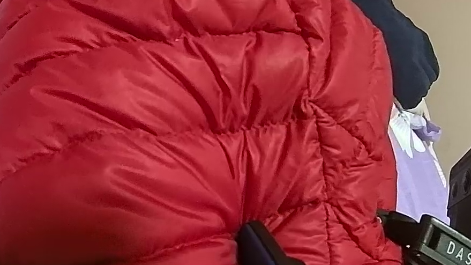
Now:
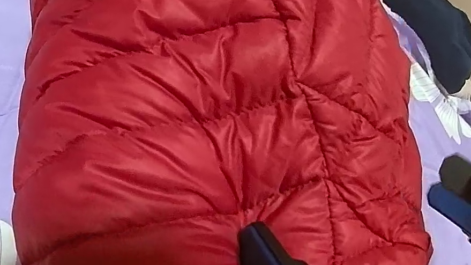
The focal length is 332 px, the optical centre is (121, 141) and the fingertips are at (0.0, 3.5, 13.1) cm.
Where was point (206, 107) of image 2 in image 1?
[225, 118]
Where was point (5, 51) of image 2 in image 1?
out of view
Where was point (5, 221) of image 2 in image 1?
out of view
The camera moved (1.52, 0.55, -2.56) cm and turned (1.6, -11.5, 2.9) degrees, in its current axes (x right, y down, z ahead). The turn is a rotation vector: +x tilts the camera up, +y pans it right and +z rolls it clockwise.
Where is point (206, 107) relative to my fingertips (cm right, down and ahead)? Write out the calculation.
In image 1: (225, 118)
Lens distortion: small
Corrected for the turn = (225, 118) rotated by (-1.6, 11.5, -2.9) degrees = (303, 118)
Shift in x = 303 - 206 = 97 px
Pixels from centre = 303 - 121 = 182 px
Depth = (focal length * move right - pixels from centre * move ahead) / shift = (332 * 1.52 - 182 * (-2.56)) / 97 = (504.64 - (-465.92)) / 97 = 970.56 / 97 = 10.0 cm
Right of the camera = (x - centre x) * depth / focal length = (206 - 121) * 10.0 / 332 = 2.6 cm
Down from the camera = (y - centre y) * depth / focal length = (107 - 141) * 10.0 / 332 = -1.0 cm
Offset = (right, down, depth) - fingertips = (2.6, -1.0, 10.0) - (0.0, 3.5, 13.1) = (2.6, -4.5, -3.1) cm
Between the fingers? no
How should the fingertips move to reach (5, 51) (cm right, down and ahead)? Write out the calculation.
In image 1: out of view, so can't triangulate
Estimated depth: about 27.0 cm
Right of the camera: about -10.2 cm
Down from the camera: about -7.9 cm
Offset = (right, down, depth) - fingertips = (-10.2, -7.9, 27.0) - (0.0, 3.5, 13.1) = (-10.2, -11.4, 13.9) cm
Between the fingers? no
